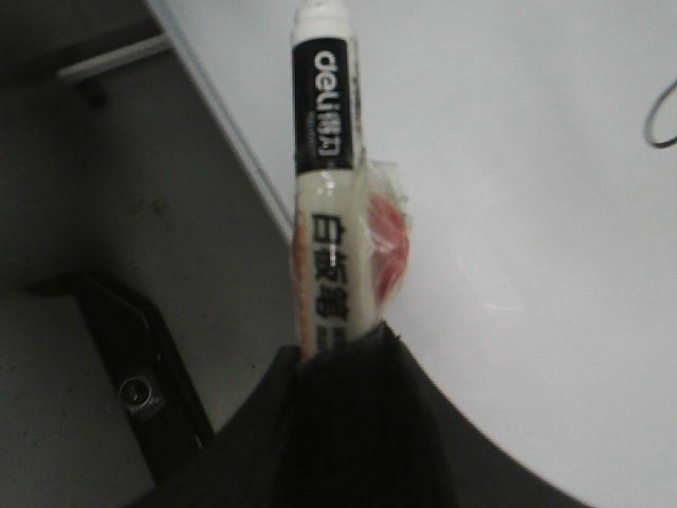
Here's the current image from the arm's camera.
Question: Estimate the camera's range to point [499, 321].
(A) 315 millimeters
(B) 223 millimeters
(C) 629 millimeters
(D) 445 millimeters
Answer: A

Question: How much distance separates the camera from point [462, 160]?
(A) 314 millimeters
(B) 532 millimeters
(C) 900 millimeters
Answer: A

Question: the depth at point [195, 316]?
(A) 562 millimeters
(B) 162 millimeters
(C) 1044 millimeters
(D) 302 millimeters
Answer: C

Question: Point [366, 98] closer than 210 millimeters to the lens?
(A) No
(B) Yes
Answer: A

